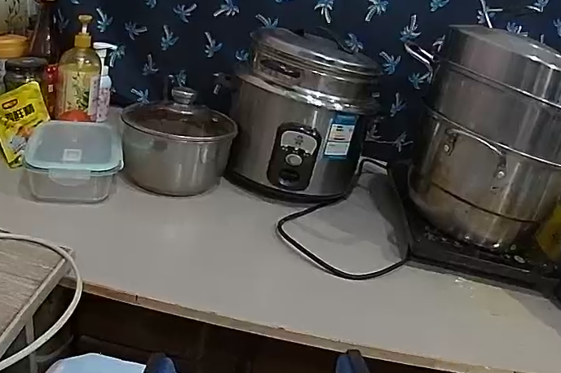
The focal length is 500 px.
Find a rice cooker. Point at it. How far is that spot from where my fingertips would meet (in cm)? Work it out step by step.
Where the fingertips would meet: pixel (253, 363), depth ≈ 13.1 cm
Rice cooker: pixel (308, 95), depth ≈ 74.9 cm
Forward = object depth - fingertip depth = 74.9 - 13.1 = 61.8 cm
Right of the fingertips ≈ 8.4 cm
Down from the fingertips ≈ -24.5 cm
Distance = sqrt(forward^2 + right^2 + down^2) = sqrt(61.8^2 + 8.4^2 + (-24.5)^2) = 67.0 cm
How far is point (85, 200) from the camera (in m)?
0.703
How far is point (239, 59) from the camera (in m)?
1.018
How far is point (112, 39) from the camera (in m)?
1.051
